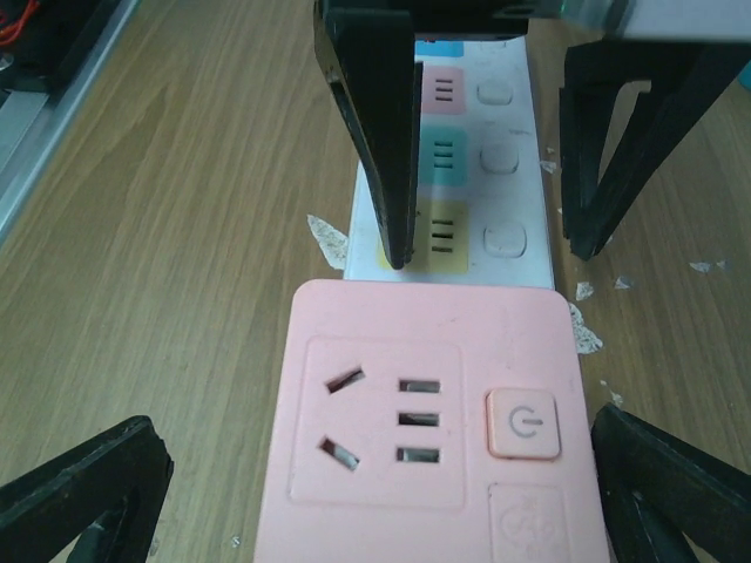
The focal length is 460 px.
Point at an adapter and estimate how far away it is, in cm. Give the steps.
Location: (431, 433)
Edges: (275, 421), (587, 421)
Apparent size = 587 − 275 = 312 px
Real size ≈ 5.8 cm
Depth = focal length × real size / apparent size = 460 × 5.8 / 312 = 8.6 cm
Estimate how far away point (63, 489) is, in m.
0.07
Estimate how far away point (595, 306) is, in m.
0.20
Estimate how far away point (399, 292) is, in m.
0.10
